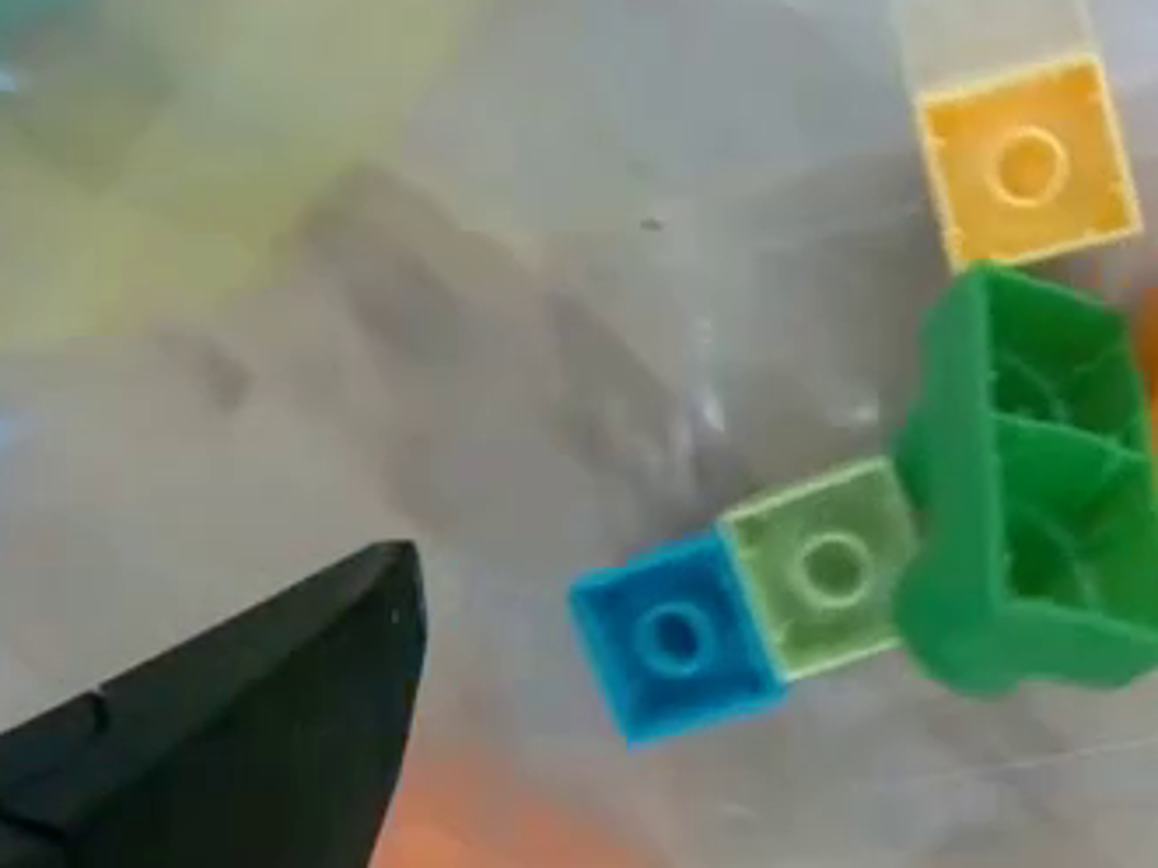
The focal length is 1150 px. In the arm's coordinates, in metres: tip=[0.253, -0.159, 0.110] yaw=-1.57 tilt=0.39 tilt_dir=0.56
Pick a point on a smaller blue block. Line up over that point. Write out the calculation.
Smaller blue block: at (673, 642)
Spot straight below the gripper: (904, 499)
Offset right in the image ≈ -0.043 m
Offset up in the image ≈ -0.028 m
Image right, in the arm's axes = (cos(yaw), sin(yaw)) = (cos(-1.57), sin(-1.57)) = (0.001, -1.000)
Image up, in the arm's axes = (-sin(yaw), cos(yaw)) = (1.000, 0.001)
Move = offset right · image right + offset up · image up = -0.043 · (0.001, -1.000) + (-0.028) · (1.000, 0.001) = (-0.028, 0.043) m
New position = tip + move = (0.253, -0.159) + (-0.028, 0.043) = (0.225, -0.116) m
Length of the move = √((-0.028)² + 0.043²) = 0.051 m
Lined up to begin with (within 0.02 m)? 0.051 ≥ 0.02, so no
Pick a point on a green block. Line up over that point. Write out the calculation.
Green block: at (1068, 537)
Spot straight below the gripper: (904, 499)
Offset right in the image ≈ 0.026 m
Offset up in the image ≈ -0.003 m
Image right, in the arm's axes = (cos(yaw), sin(yaw)) = (cos(-1.57), sin(-1.57)) = (0.001, -1.000)
Image up, in the arm's axes = (-sin(yaw), cos(yaw)) = (1.000, 0.001)
Move = offset right · image right + offset up · image up = 0.026 · (0.001, -1.000) + (-0.003) · (1.000, 0.001) = (-0.003, -0.026) m
New position = tip + move = (0.253, -0.159) + (-0.003, -0.026) = (0.250, -0.185) m
Length of the move = √((-0.003)² + (-0.026)²) = 0.026 m
Lined up to begin with (within 0.02 m)? 0.026 ≥ 0.02, so no
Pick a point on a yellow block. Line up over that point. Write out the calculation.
Yellow block: at (1030, 169)
Spot straight below the gripper: (904, 499)
Offset right in the image ≈ 0.020 m
Offset up in the image ≈ 0.056 m
Image right, in the arm's axes = (cos(yaw), sin(yaw)) = (cos(-1.57), sin(-1.57)) = (0.001, -1.000)
Image up, in the arm's axes = (-sin(yaw), cos(yaw)) = (1.000, 0.001)
Move = offset right · image right + offset up · image up = 0.020 · (0.001, -1.000) + 0.056 · (1.000, 0.001) = (0.056, -0.020) m
New position = tip + move = (0.253, -0.159) + (0.056, -0.020) = (0.309, -0.179) m
Length of the move = √(0.056² + (-0.020)²) = 0.059 m
Lined up to begin with (within 0.02 m)? 0.059 ≥ 0.02, so no
